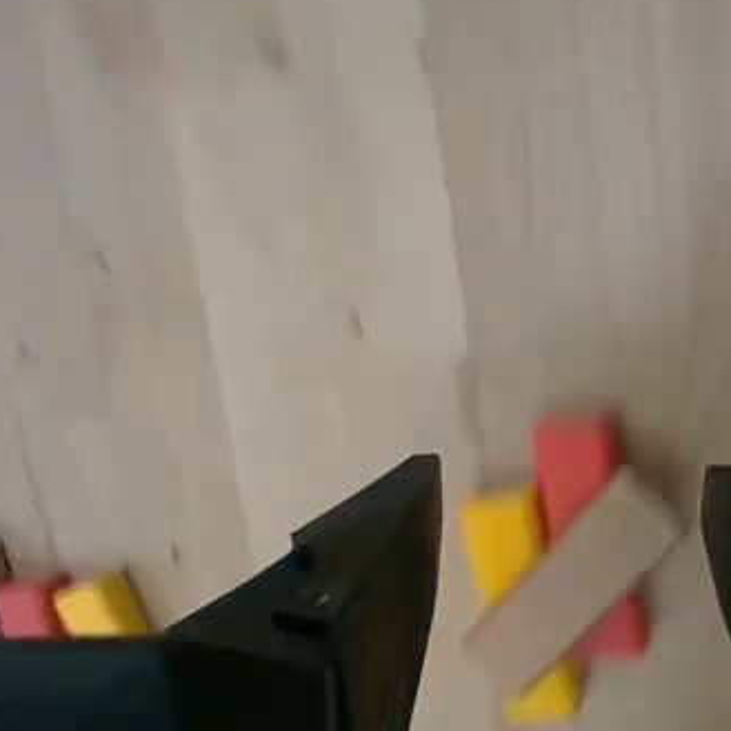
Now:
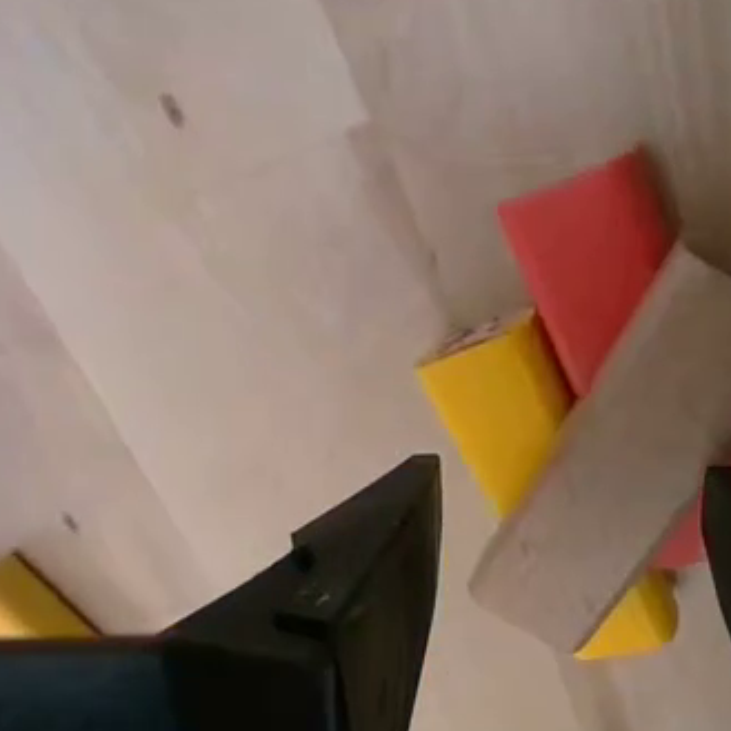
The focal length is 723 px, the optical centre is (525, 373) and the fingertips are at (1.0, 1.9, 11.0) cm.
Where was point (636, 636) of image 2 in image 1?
[557, 704]
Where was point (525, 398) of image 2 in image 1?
[520, 539]
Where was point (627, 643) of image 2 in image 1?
[550, 709]
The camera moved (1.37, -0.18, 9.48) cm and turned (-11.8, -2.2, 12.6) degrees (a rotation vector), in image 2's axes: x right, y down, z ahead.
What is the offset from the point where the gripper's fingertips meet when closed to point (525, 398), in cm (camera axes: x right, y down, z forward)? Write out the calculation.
Same point in image 1: (520, 539)
Lens distortion: small
Without the rotation = (520, 539) rotated by (11.8, 2.2, -12.6) degrees = (567, 383)
Disparity in x = 567 − 525 = 42 px
Pixels from centre = 567 − 525 = 42 px
Depth = (focal length × move right − pixels from centre × move ahead) / disparity = (723 × 1.37 − 42 × 9.48) / 42 = (990.51 − 398.16) / 42 = 592.35 / 42 = 14.1 cm
Right of the camera = (x − centre x) × depth / focal length = (525 − 525) × 14.1 / 723 = 0.0 cm
Down from the camera = (y − centre y) × depth / focal length = (398 − 373) × 14.1 / 723 = 0.5 cm
Offset = (right, down, depth) − fingertips = (0.0, 0.5, 14.1) − (1.0, 1.9, 11.0) = (-1.0, -1.4, 3.1) cm
If I closed now, would that point be between the fingertips? no
